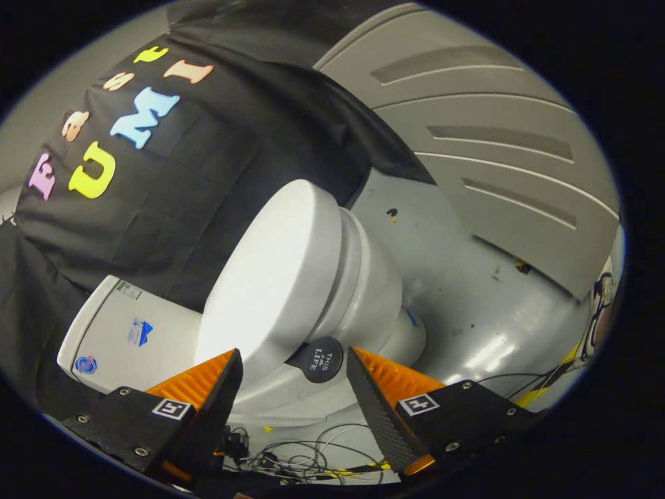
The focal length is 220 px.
<question>What's the distance between the point at x=212, y=195 and the point at x=142, y=190?
Options: 40.3 cm | 22.1 cm | 12.1 cm</question>
<answer>40.3 cm</answer>
<question>Quick check: how far is the point at x=212, y=170 from the point at x=153, y=137?
Options: 19.7 cm | 29.1 cm | 63.5 cm | 43.0 cm</question>
<answer>43.0 cm</answer>
<question>For this image, is the point at x=212, y=170 less than 40 cm away from the camera?
Options: Yes | No</question>
<answer>No</answer>
<question>How far is the point at x=279, y=101 from where the picture was taken?
Options: 93.5 cm | 59.5 cm</question>
<answer>93.5 cm</answer>
<question>Answer this for the image: the point at x=153, y=137 closer to the camera than the point at x=146, y=314?
Options: Yes | No</question>
<answer>No</answer>
